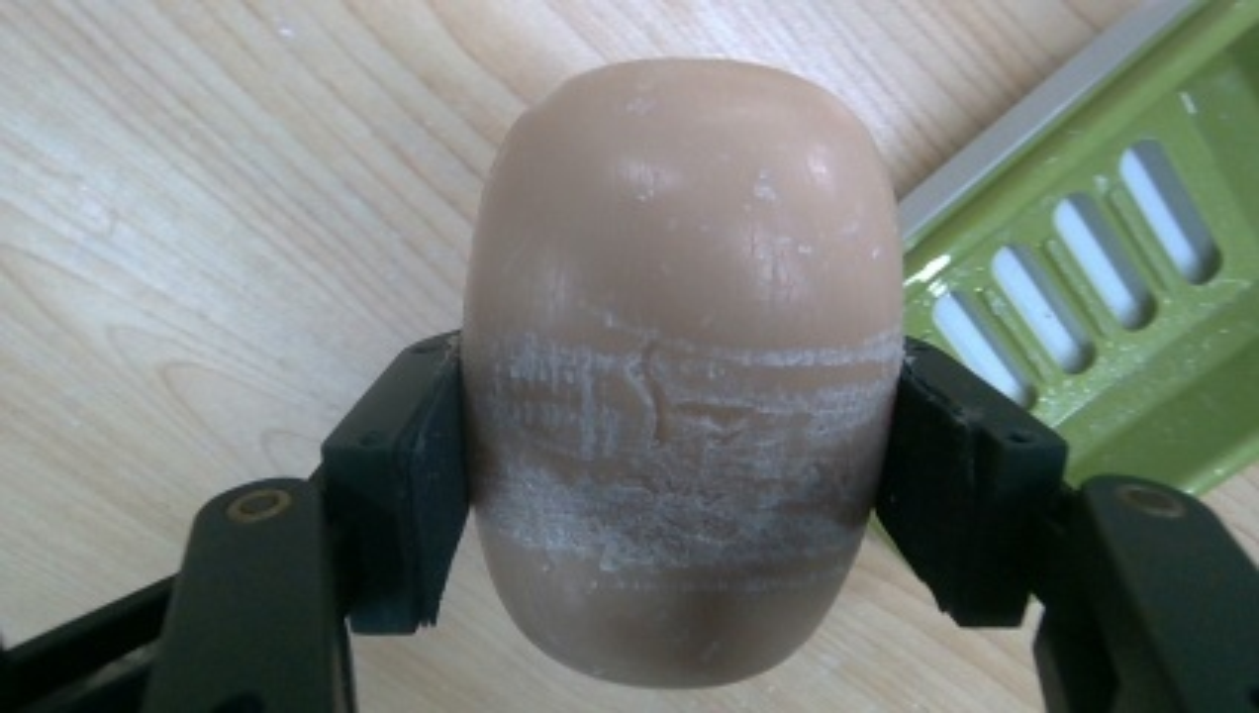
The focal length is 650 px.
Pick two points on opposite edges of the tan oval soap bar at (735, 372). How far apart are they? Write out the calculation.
True span ≈ 5.2 cm
Endpoints: (464, 372), (895, 372)
Span in pixels = 895 − 464 = 431 px
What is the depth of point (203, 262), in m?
0.157
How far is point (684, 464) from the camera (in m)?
0.072
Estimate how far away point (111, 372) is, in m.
0.165
